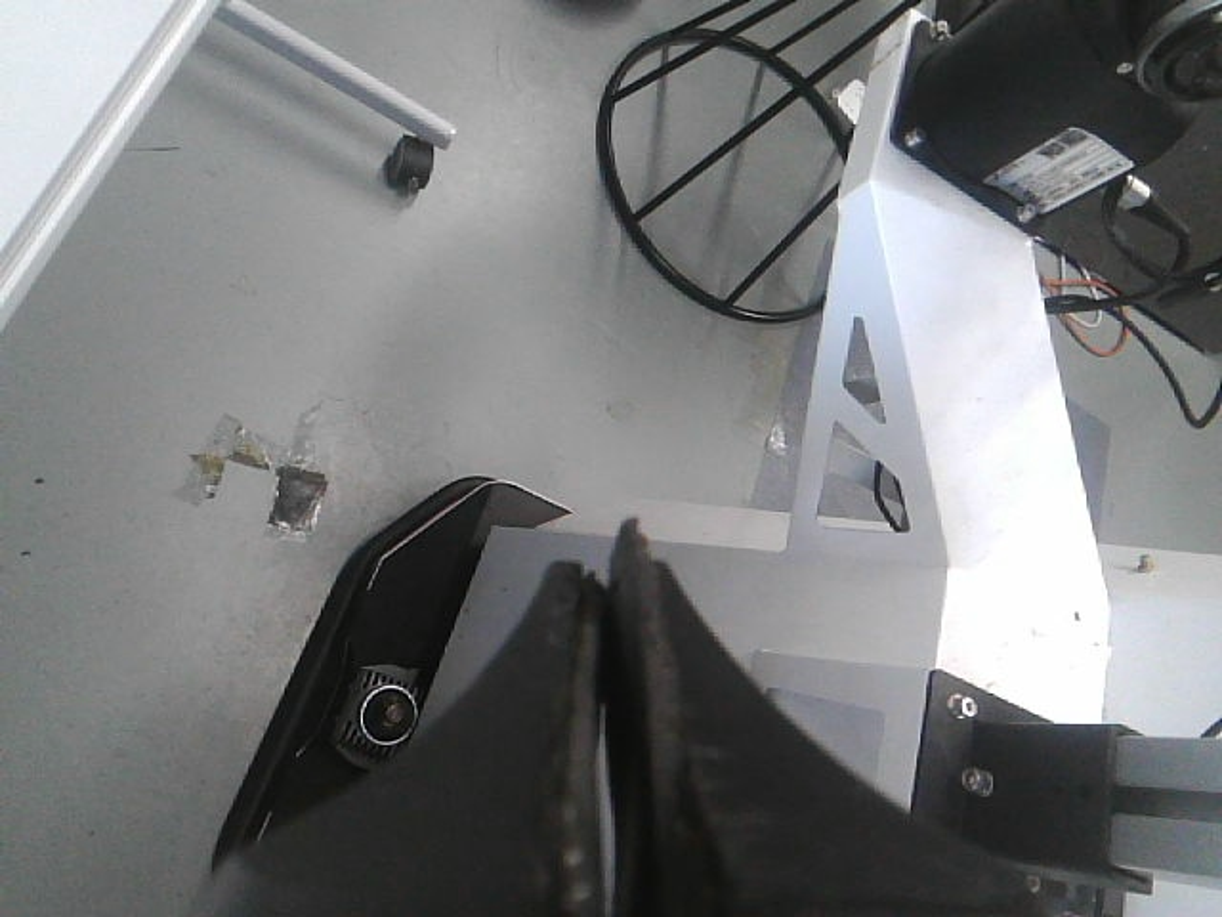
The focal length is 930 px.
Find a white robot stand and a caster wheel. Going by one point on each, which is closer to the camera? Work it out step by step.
White robot stand: pixel (938, 383), depth: about 44.2 cm
Caster wheel: pixel (405, 165), depth: about 102.4 cm
Comparison: 44.2 < 102.4
Answer: white robot stand
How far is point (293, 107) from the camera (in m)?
1.022
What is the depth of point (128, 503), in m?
0.871
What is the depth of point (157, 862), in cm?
82.3
